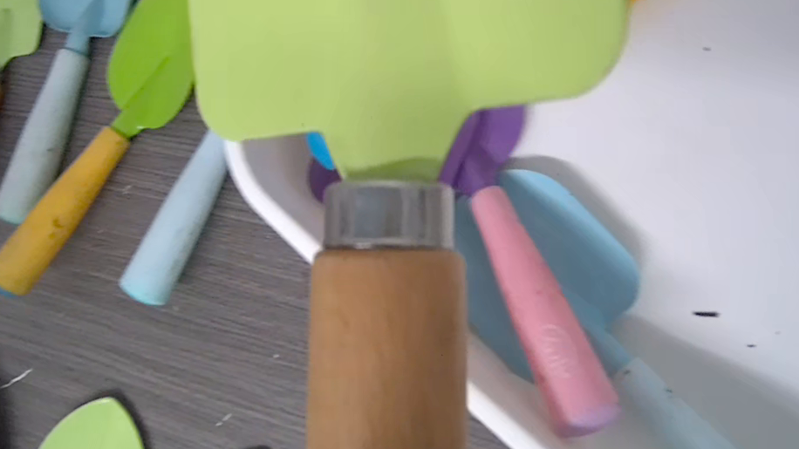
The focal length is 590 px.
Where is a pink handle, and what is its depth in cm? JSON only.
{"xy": [571, 380], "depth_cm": 21.1}
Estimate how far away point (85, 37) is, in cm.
36.8
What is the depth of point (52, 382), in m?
0.34
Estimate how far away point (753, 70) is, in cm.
26.1
